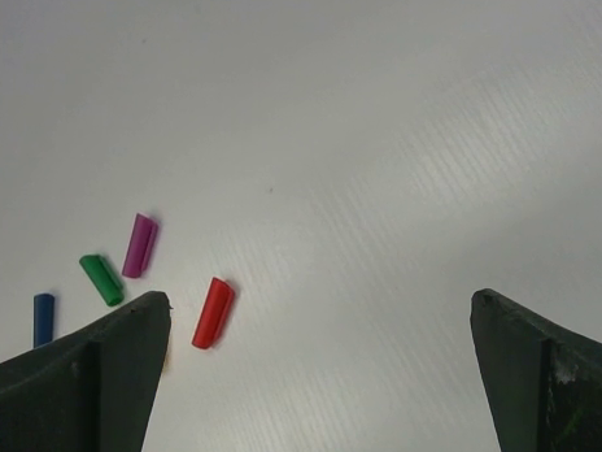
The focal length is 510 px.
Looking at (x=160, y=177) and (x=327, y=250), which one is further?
(x=160, y=177)

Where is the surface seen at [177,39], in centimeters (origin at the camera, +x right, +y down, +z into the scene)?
(-8.6, -12.9, 36.2)

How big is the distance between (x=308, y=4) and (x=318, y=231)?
0.144 meters

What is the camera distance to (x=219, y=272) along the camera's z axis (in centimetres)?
31.0

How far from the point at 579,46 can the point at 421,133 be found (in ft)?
0.282

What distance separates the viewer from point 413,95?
0.278m

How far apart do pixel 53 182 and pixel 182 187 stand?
0.122m

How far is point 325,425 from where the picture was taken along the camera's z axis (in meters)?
0.264

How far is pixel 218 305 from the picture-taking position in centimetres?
29.8

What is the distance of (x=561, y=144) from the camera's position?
24.0 centimetres

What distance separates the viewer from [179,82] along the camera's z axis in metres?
0.353

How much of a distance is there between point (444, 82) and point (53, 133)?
0.296 metres

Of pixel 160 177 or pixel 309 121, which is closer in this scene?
pixel 309 121

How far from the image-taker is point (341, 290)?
27.4 centimetres

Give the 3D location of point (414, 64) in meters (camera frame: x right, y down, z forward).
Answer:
(0.063, -0.089, 0.281)

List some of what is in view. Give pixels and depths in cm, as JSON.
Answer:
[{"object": "red cap", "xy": [213, 312], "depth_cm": 29.7}]

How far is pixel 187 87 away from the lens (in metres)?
0.350

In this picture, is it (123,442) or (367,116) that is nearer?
(123,442)
